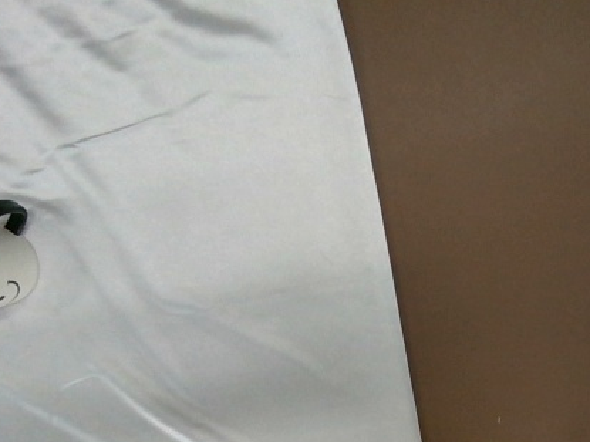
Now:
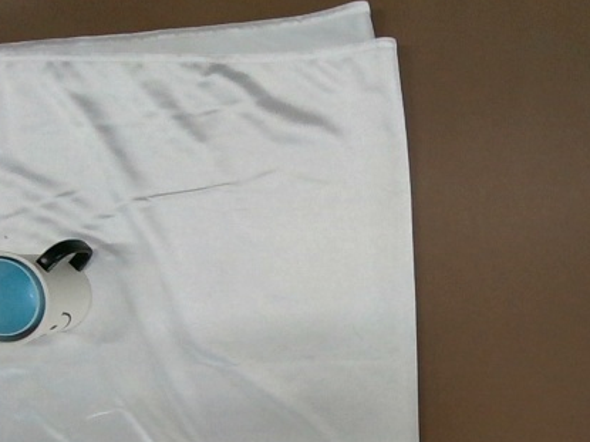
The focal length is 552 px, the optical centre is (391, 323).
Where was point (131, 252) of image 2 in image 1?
[70, 206]
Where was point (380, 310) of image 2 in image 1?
[346, 230]
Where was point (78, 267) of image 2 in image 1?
[16, 231]
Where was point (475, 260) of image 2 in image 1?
[439, 161]
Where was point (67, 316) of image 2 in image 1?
[14, 284]
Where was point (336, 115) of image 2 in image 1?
[263, 19]
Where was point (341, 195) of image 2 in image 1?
[285, 110]
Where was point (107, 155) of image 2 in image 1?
[19, 101]
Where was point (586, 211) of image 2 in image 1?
[551, 89]
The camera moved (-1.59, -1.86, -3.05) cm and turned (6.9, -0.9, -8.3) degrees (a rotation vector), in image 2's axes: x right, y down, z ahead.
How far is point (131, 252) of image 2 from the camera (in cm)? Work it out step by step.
Match in image 1: (70, 206)
Lens distortion: small
With the camera's turn undone = (70, 206) rotated by (-6.9, 0.9, 8.3) degrees = (103, 232)
Disparity in x = 103 - 131 = -28 px
Pixels from centre = 103 - 391 = -288 px
Depth = (focal length × move right - pixels from centre × move ahead) / disparity = (552 × (-1.59) - (-288) × (-3.05)) / (-28) = (-877.68 - 878.4) / (-28) = -1756.08 / (-28) = 62.7 cm
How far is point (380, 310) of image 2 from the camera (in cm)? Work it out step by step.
Match in image 1: (346, 230)
Lens distortion: small
With the camera's turn undone = (346, 230) rotated by (-6.9, 0.9, 8.3) degrees = (364, 292)
Disparity in y = 292 - 310 = -18 px
Pixels from centre = 292 - 323 = -31 px
Depth = (focal length × move down - pixels from centre × move ahead) / disparity = (552 × (-1.86) - (-31) × (-3.05)) / (-18) = (-1026.72 - 94.55) / (-18) = -1121.27 / (-18) = 62.3 cm
